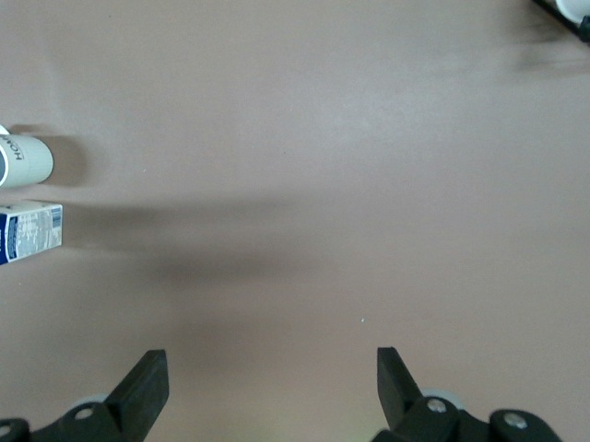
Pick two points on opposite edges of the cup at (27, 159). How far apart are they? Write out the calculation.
Physical size ≈ 7.5 cm
Edge pixels: (27, 135), (27, 185)
Apparent size = 185 − 135 = 50 px
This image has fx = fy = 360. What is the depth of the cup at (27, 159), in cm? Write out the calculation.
Depth = focal length × physical size ÷ apparent size = 360 × 7.5 ÷ 50 = 54.0 cm
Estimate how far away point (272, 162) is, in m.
0.568
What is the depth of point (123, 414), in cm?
11.3
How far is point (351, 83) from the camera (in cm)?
53.9
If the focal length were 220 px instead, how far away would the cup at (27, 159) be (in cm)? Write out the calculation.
Depth = focal length × physical size ÷ apparent size = 220 × 7.5 ÷ 50 = 33.0 cm
